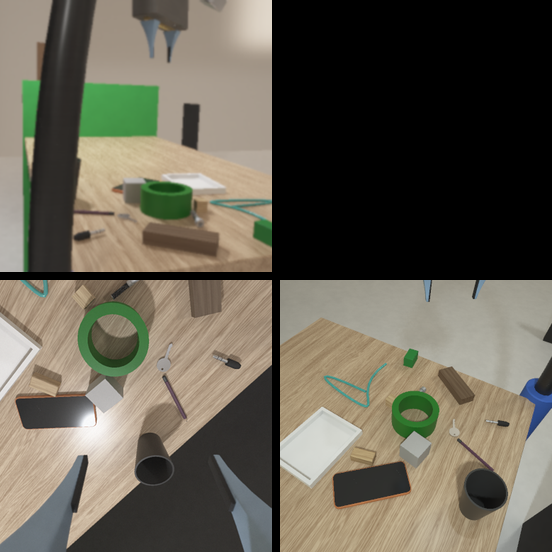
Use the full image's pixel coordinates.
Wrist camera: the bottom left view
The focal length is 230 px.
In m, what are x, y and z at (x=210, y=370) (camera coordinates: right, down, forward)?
(0.136, -0.082, 0.413)

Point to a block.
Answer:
(45, 384)

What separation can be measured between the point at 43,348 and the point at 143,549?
0.723m

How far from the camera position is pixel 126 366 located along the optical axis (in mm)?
352

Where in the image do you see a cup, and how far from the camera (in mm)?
(152,465), 459 mm

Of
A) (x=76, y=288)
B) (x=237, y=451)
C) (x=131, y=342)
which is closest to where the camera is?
(x=76, y=288)

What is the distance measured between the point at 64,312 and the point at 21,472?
35.7 centimetres

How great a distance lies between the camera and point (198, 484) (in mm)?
751

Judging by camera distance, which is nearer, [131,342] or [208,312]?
[208,312]

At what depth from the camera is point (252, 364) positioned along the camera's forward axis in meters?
0.410

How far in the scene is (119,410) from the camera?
0.442 metres

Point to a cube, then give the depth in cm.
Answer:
(105, 392), 37.4 cm

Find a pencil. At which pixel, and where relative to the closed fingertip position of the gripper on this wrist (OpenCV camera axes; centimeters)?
(174,397), offset (6.6, -5.7, 30.6)

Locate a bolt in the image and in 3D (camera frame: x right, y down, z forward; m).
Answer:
(123, 288), at (-0.018, -0.187, 0.333)

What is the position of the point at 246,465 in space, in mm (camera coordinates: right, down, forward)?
(315, 142, 648)

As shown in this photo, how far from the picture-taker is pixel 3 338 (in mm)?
366

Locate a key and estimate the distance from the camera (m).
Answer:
(164, 361), 0.396 m

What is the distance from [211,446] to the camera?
0.806m

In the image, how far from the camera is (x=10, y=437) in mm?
461

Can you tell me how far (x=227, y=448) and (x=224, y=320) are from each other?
1.566 feet

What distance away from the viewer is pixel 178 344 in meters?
0.387

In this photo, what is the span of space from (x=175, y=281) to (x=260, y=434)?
51.8 cm

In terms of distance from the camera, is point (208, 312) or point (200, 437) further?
point (200, 437)
